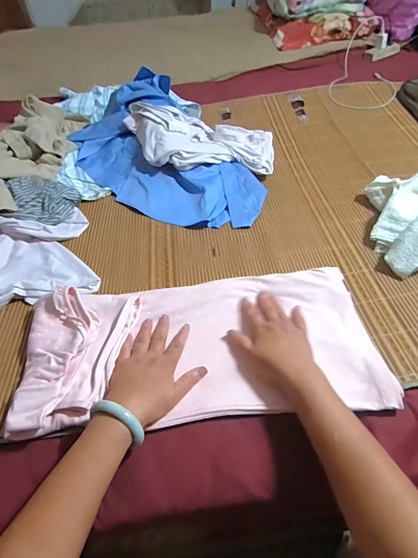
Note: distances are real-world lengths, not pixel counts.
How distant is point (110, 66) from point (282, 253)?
4.511ft

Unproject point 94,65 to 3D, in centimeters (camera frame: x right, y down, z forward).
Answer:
(-51.4, -95.9, 155.9)

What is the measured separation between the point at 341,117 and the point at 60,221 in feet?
2.761

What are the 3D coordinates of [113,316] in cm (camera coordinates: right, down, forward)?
(-15.3, 6.0, 55.7)

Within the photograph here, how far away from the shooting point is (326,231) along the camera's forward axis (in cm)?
71.8

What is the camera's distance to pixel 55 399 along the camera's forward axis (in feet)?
1.489

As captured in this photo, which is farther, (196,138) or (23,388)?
(196,138)

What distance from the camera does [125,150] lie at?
35.81 inches

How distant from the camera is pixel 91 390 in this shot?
46.3 centimetres

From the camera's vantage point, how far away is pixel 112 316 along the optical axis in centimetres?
55.7

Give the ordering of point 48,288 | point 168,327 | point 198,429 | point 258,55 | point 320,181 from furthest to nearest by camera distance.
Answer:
point 258,55, point 320,181, point 48,288, point 168,327, point 198,429

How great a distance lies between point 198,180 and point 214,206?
0.286 feet

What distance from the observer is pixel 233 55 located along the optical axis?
1.556 m

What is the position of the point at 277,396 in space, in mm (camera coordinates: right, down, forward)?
(89, 153, 452)

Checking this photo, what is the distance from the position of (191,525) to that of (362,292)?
0.463 m

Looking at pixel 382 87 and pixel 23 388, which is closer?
pixel 23 388

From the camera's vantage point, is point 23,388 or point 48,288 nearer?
point 23,388

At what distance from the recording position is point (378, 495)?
0.332 meters

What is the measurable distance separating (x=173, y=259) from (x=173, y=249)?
29 mm

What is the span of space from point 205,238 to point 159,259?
10.8 centimetres

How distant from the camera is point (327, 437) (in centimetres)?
38.4

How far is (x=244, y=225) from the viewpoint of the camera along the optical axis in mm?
734

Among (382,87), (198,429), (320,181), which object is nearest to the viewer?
(198,429)
